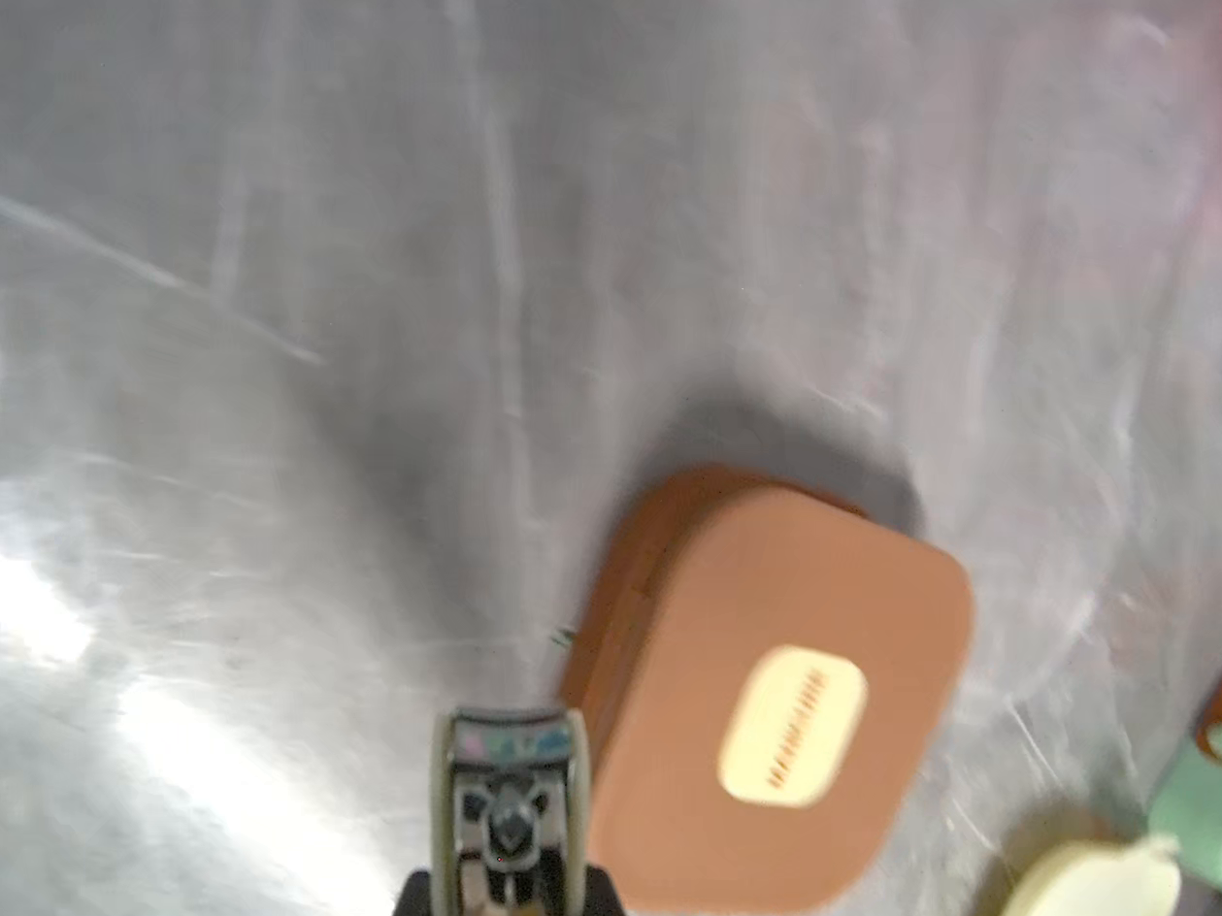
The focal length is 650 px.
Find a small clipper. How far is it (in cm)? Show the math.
Location: (496, 882)
Endpoints: (433, 908), (581, 910)
Apparent size = sqrt((581 - 433)^2 + (910 - 908)^2) = 148 px
Actual size ≈ 1.7 cm
Distance from the camera = focal length * actual size / apparent size = 650 * 1.7 / 148 = 7.5 cm
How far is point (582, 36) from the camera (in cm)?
13.6
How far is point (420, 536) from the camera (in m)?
0.149
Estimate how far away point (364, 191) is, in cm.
12.9
